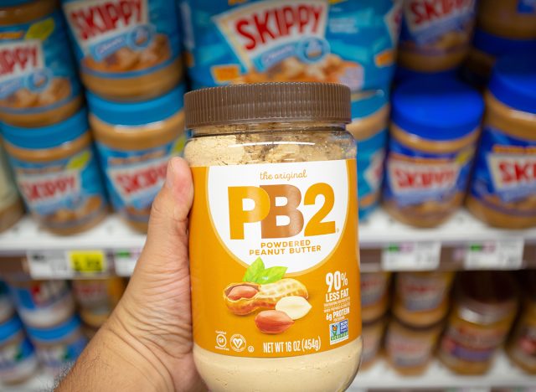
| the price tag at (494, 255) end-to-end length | 0.048 meters |
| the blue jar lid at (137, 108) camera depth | 0.547 meters |
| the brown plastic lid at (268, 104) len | 0.095 meters |
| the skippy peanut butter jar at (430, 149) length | 0.119 meters |
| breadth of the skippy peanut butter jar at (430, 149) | 0.067 meters |
